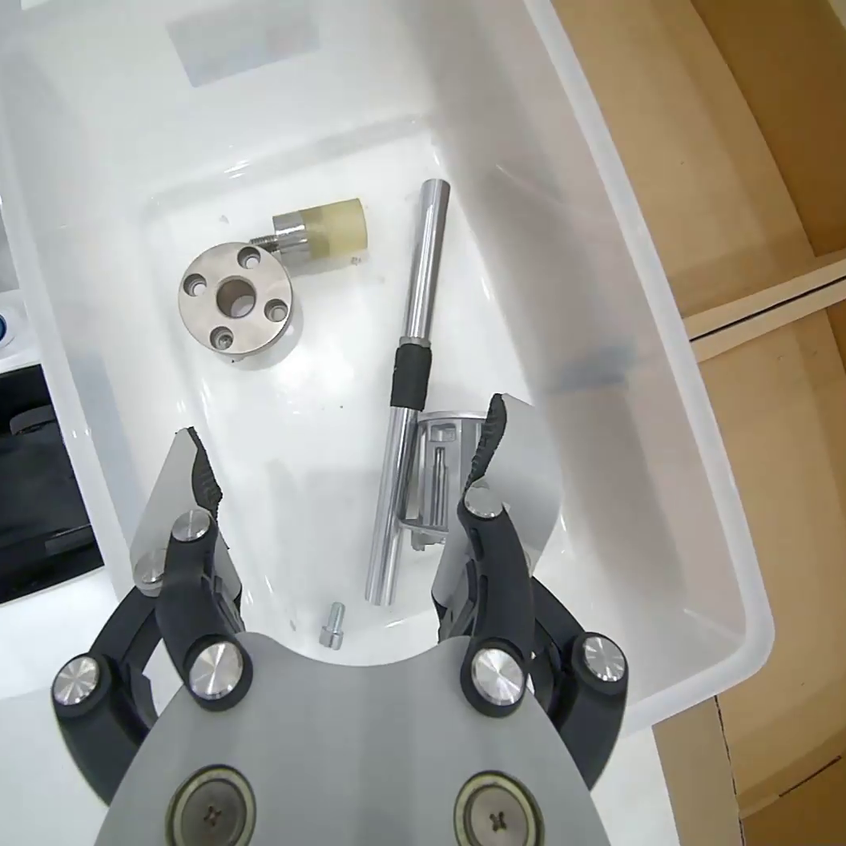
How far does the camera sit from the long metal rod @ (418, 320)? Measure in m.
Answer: 0.209 metres
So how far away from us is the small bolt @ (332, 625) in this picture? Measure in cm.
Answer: 20.7 centimetres
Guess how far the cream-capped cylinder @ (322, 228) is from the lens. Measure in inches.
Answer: 7.6 inches
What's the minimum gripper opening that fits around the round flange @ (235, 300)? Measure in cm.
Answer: 5.6 centimetres
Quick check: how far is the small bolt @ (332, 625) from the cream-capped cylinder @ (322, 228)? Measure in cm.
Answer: 21.0 centimetres
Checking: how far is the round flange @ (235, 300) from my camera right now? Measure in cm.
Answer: 19.5 centimetres
